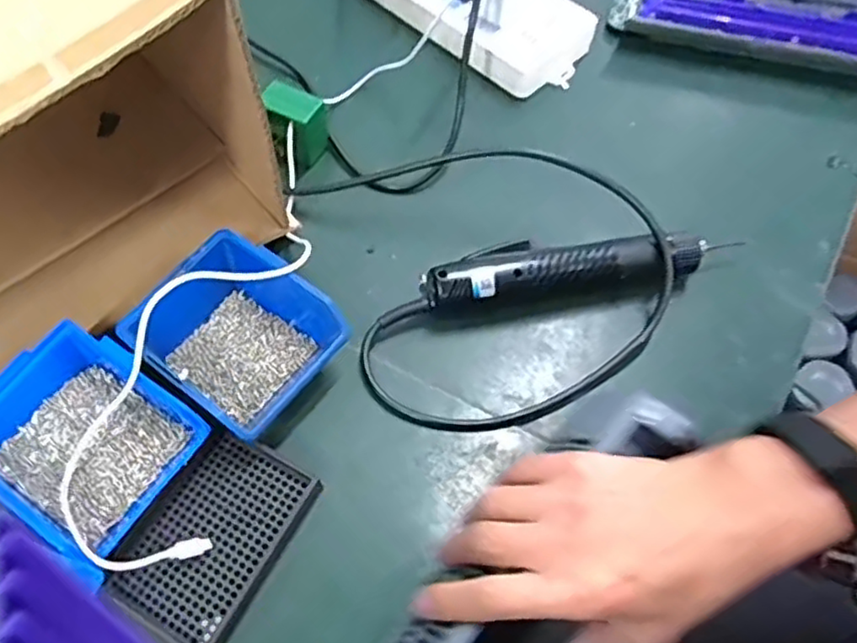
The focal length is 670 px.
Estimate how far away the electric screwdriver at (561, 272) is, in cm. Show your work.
Edge pixels: (419, 286), (743, 243)
Physical size parallel to the image plane ≈ 24.1 cm
Size in the image = √((743 - 419)² + (286 - 243)²) = 327 px
Depth = focal length × physical size / size in the image = 670 × 24.1 / 327 = 49.4 cm
